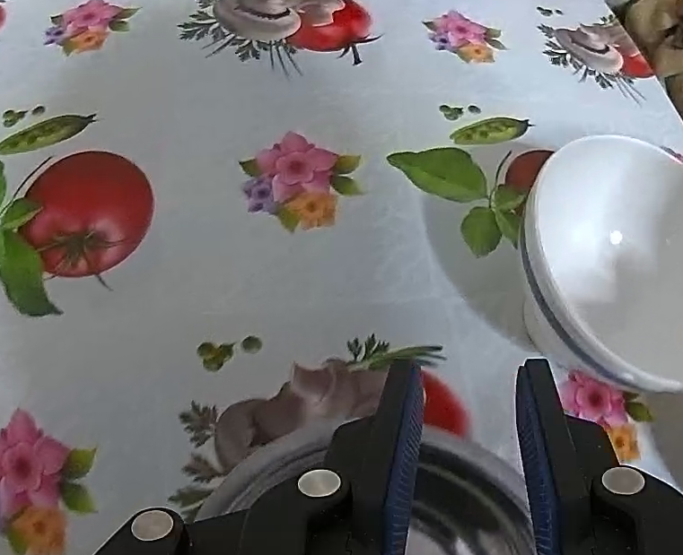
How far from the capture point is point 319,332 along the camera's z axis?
0.23 metres

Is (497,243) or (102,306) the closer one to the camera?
(102,306)

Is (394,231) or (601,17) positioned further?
(601,17)

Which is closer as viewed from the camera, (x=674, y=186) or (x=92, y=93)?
(x=674, y=186)

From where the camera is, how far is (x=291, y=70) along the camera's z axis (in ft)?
0.96

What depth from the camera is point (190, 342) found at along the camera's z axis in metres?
0.22

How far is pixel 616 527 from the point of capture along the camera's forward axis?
0.219 feet

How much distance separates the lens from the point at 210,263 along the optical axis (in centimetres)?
23.3

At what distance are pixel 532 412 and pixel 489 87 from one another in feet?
0.88

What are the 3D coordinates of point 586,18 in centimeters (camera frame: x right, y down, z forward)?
(19.4, -21.4, 38.4)

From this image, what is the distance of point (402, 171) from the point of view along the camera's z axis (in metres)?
0.27

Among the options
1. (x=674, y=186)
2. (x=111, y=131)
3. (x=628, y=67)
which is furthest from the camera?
(x=628, y=67)

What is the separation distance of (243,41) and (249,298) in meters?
0.16

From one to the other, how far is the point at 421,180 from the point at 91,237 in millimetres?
162

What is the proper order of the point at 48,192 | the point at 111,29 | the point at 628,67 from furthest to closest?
the point at 628,67 → the point at 111,29 → the point at 48,192

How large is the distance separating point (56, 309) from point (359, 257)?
13.7cm

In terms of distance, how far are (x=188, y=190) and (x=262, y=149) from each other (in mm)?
43

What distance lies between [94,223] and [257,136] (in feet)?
0.30

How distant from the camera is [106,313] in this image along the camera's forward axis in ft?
0.71

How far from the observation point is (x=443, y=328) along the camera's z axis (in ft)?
0.78

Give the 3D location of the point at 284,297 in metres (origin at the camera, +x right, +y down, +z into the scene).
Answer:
(-0.024, 0.008, 0.232)

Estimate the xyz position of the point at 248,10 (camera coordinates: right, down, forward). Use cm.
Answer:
(-6.5, -16.3, 31.3)

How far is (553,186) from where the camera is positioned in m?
0.19
